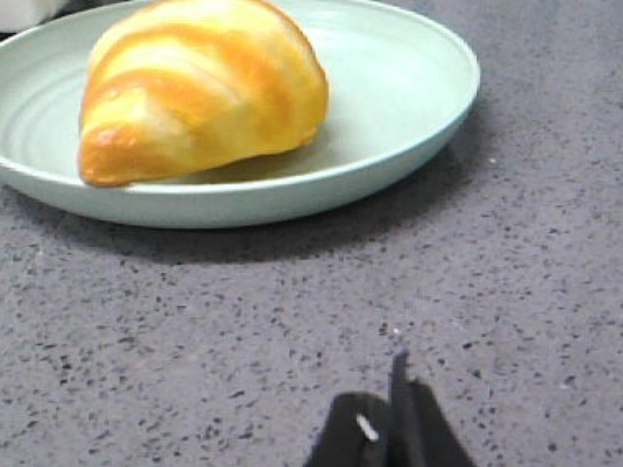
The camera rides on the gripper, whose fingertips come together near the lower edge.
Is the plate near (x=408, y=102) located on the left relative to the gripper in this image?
no

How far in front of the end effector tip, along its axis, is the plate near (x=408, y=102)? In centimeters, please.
approximately 23.4 centimeters

